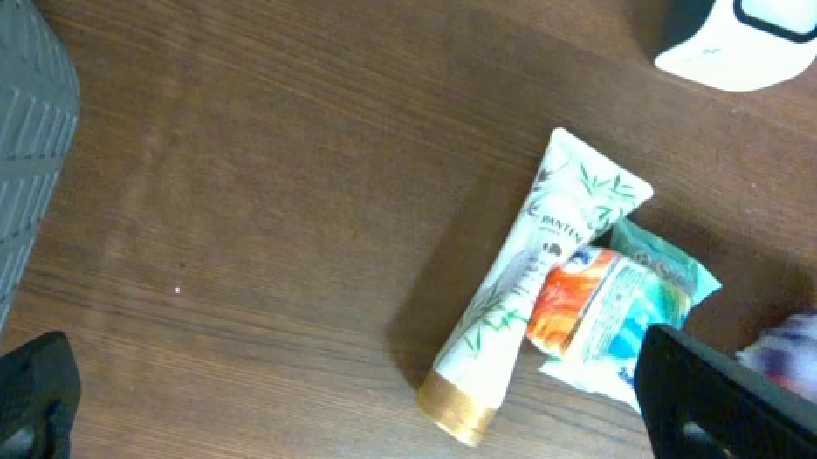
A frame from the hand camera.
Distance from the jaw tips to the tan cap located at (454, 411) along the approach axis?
0.178 meters
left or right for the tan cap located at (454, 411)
Right
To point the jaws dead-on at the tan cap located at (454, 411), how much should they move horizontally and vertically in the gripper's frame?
Right by 0.058 meters, down by 0.223 meters
